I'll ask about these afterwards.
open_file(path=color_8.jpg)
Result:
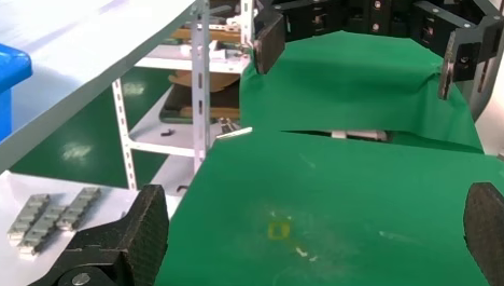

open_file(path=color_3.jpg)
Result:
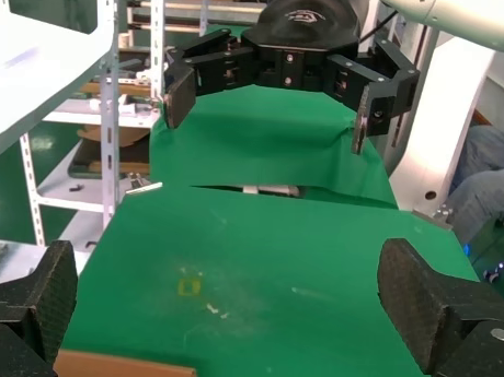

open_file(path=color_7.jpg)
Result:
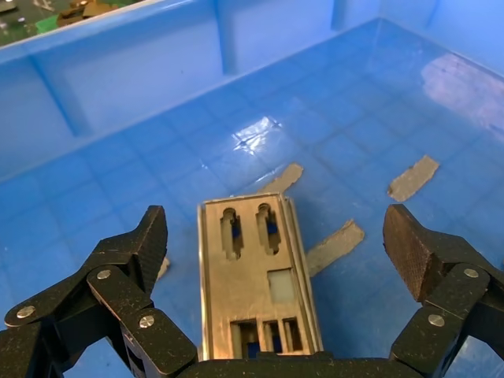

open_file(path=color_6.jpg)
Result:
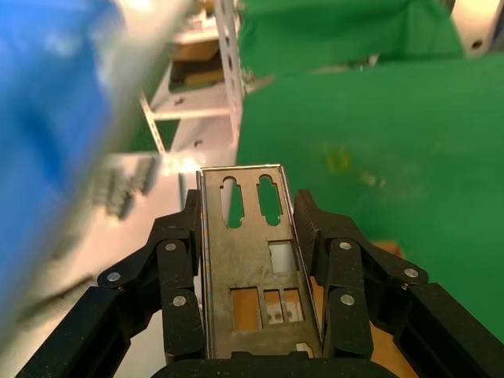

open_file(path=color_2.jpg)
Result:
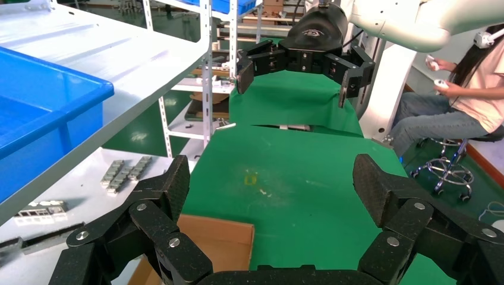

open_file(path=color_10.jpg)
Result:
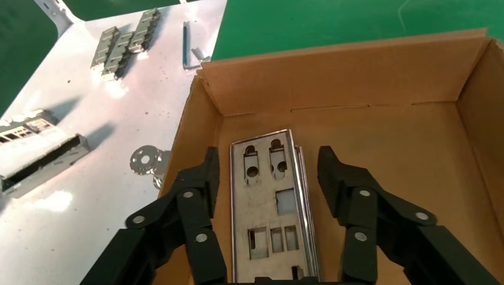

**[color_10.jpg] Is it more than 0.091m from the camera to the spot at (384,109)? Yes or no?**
yes

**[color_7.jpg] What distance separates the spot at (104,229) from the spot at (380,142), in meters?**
approximately 0.20m

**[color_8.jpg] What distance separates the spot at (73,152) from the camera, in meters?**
approximately 2.45m

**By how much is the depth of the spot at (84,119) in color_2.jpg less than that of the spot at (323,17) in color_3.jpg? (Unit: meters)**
0.05m

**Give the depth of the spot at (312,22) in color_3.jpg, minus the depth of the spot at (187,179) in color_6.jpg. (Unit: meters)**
-0.33m

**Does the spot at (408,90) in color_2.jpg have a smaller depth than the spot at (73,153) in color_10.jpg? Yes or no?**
no

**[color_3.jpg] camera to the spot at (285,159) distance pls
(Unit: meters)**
approximately 1.46m

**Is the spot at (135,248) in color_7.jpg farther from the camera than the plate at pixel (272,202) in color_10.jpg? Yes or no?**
no

